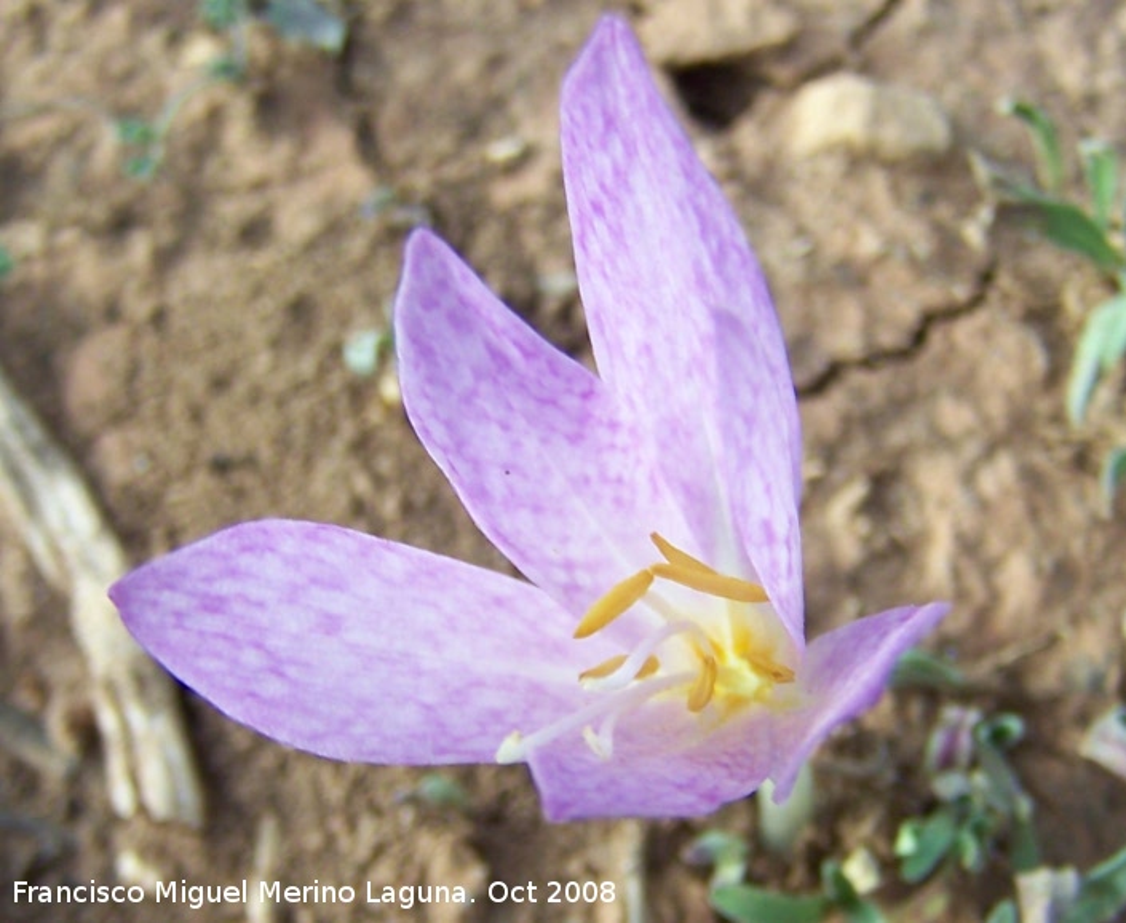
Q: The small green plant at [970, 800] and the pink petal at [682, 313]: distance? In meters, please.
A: roughly 0.060 meters
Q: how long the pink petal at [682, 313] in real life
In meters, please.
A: roughly 0.043 meters
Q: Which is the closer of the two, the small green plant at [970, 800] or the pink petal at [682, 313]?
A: the pink petal
